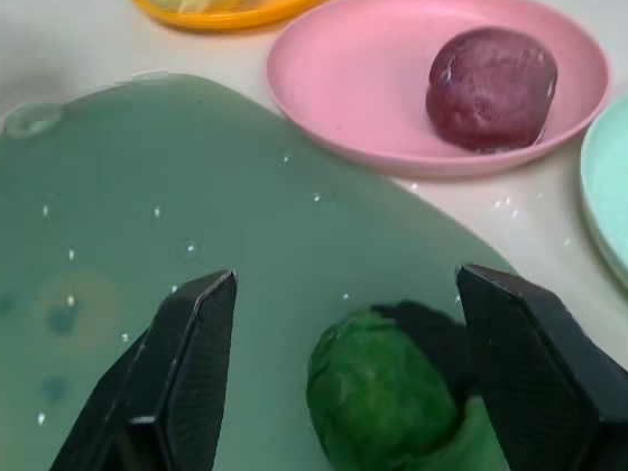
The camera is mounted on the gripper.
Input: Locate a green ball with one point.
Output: <385, 408>
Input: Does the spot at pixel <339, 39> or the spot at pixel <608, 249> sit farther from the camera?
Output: The spot at pixel <339, 39>.
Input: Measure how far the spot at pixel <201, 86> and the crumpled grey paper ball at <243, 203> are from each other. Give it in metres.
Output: Can't see any crumpled grey paper ball.
